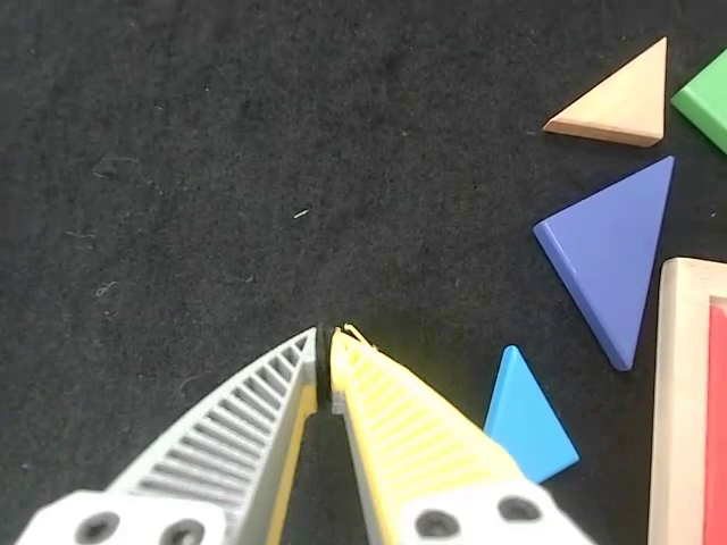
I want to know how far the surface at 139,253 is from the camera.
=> 15.6 centimetres
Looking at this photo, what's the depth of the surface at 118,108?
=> 16.5 centimetres
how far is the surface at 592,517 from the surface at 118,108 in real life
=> 18.5 centimetres
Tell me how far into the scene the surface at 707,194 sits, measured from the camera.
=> 16.2 centimetres
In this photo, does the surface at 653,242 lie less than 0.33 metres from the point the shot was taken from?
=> yes
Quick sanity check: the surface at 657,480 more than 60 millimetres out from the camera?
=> yes
